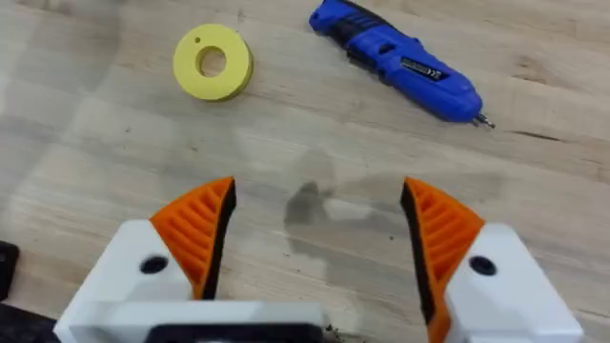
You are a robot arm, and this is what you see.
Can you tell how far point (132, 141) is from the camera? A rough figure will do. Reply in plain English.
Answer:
Looks like 17 in.
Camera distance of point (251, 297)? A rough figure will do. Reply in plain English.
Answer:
Its depth is about 16 in.
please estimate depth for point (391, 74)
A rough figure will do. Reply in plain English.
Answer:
15 in.
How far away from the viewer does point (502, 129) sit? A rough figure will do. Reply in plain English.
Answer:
Around 15 in.
